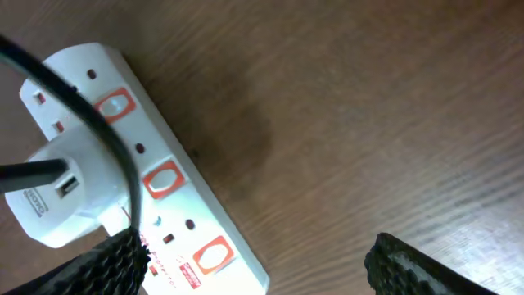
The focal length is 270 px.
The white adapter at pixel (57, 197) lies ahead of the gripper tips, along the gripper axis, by 1.5 inches.
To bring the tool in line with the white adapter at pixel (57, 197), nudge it left.
